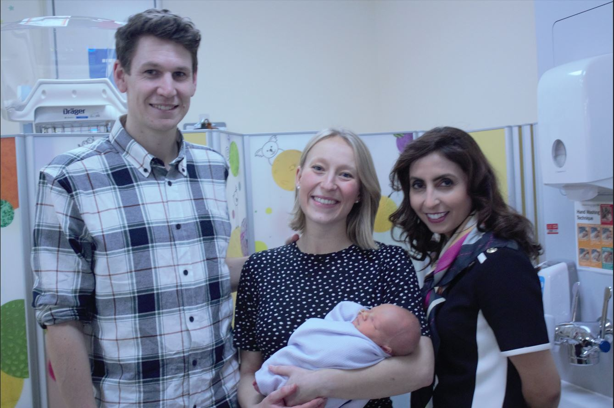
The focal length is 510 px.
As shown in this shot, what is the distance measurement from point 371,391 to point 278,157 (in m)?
1.37

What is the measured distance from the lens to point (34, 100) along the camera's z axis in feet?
6.68

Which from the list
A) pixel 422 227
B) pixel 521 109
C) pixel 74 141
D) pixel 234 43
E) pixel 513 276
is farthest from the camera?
pixel 234 43

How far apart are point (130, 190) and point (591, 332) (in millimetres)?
1538

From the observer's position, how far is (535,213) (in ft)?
7.76

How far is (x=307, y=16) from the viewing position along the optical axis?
4.14 metres

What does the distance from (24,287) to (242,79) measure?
95.8 inches

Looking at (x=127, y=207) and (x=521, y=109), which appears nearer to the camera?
(x=127, y=207)

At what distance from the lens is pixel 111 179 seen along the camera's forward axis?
1.35m

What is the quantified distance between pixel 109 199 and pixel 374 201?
2.48 ft

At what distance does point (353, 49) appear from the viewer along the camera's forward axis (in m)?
4.27

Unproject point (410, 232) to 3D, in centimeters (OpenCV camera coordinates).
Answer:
(35, 9, 170)

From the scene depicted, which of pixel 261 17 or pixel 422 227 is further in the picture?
pixel 261 17

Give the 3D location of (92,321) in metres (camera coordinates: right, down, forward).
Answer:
(-0.57, 0.31, 1.34)

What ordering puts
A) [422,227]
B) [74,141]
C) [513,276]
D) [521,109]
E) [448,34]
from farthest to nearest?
[448,34]
[521,109]
[74,141]
[422,227]
[513,276]

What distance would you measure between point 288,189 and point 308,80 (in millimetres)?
1992

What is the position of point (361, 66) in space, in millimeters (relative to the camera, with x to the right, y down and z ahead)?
(461, -1158, 4293)

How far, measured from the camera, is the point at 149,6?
3750 millimetres

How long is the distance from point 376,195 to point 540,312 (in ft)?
1.81

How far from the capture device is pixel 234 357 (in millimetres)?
1528

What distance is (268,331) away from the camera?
141 centimetres

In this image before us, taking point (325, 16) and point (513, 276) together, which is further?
point (325, 16)

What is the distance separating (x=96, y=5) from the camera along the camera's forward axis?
369cm
